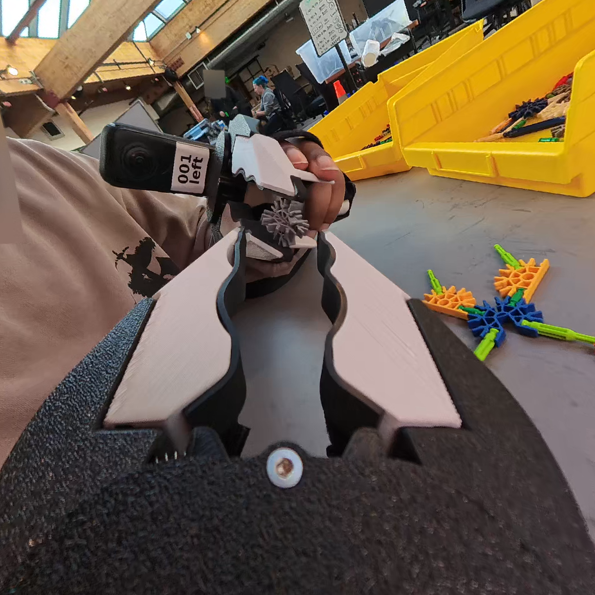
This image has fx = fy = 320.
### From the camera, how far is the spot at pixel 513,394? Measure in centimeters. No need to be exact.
17

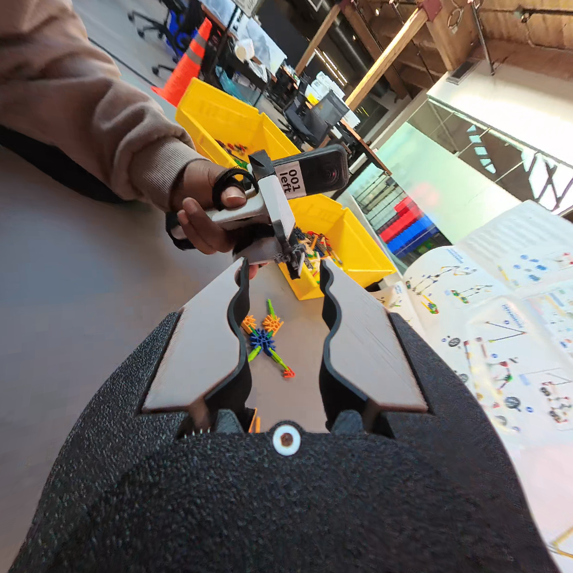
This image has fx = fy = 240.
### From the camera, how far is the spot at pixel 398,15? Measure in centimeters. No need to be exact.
490

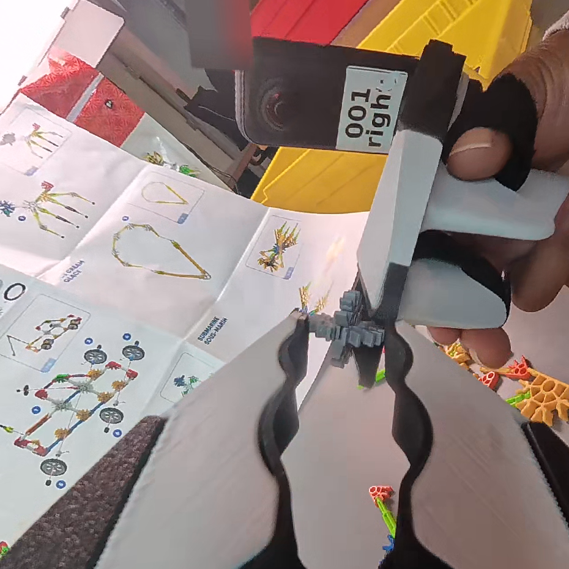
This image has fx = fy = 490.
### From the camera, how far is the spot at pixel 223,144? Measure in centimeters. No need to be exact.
463

